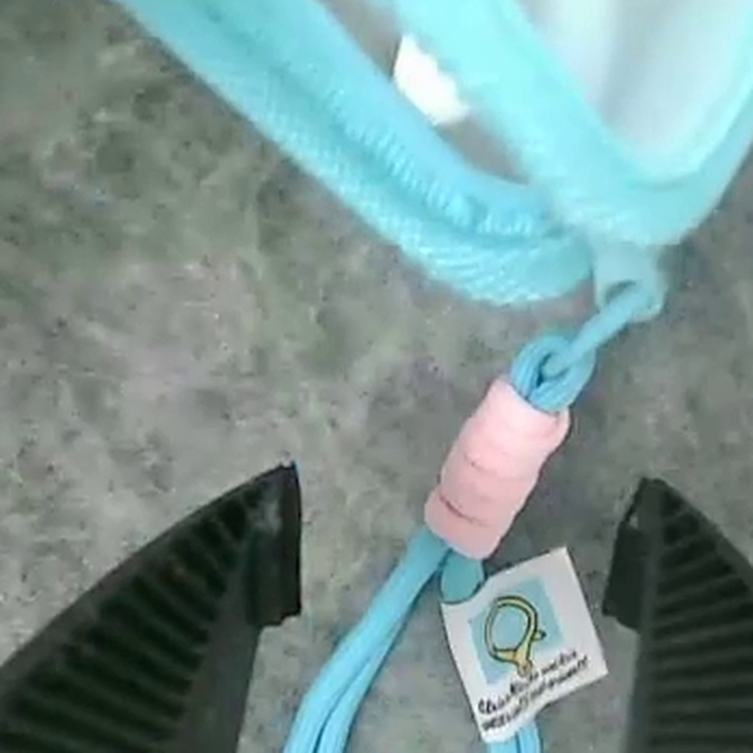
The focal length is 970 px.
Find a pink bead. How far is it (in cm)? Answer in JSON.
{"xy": [498, 457], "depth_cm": 16.3}
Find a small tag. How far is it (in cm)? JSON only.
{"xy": [522, 643], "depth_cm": 19.4}
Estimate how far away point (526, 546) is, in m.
0.194
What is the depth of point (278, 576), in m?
0.120
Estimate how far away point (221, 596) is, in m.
0.105
